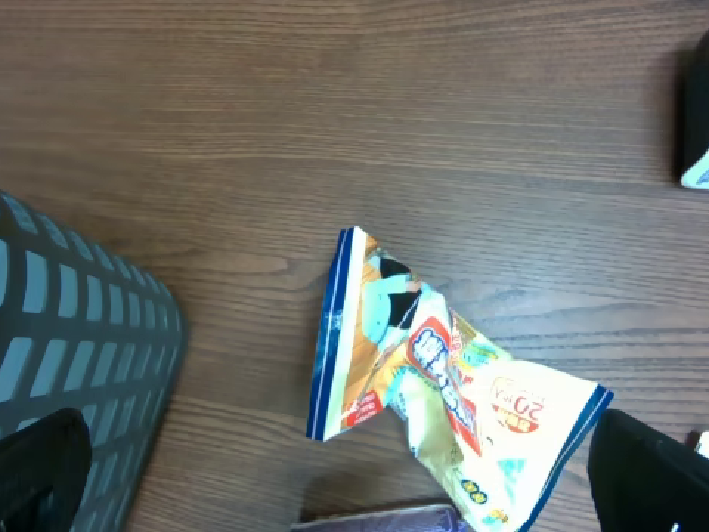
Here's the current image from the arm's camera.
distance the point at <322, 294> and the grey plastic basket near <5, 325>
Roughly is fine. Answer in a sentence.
It comes to 9 inches.
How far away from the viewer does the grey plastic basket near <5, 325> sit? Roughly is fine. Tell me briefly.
Depth: 7 inches.
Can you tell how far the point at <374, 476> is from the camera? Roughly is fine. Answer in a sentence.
The depth is 14 inches.
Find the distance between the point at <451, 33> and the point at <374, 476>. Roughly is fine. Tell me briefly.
Close to 15 inches.
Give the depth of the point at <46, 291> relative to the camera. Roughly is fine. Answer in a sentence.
The camera is 8 inches from the point at <46, 291>.
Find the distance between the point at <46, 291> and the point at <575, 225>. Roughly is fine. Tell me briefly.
About 14 inches.
